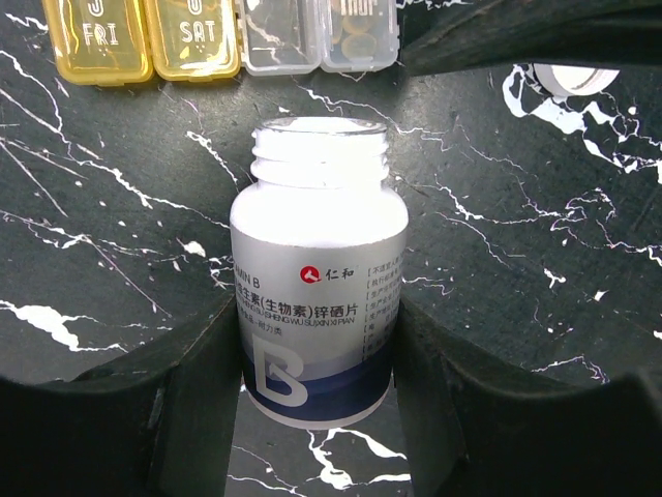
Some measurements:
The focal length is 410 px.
### Which is farther out, pixel (113, 355) or pixel (469, 25)?
Pixel (113, 355).

### Please report the distance between the lens and pixel (222, 72).
Around 14 centimeters.

### Find the depth of pixel (134, 224).
Around 17 centimeters.

### distance camera pixel (177, 139)
Around 16 centimeters.

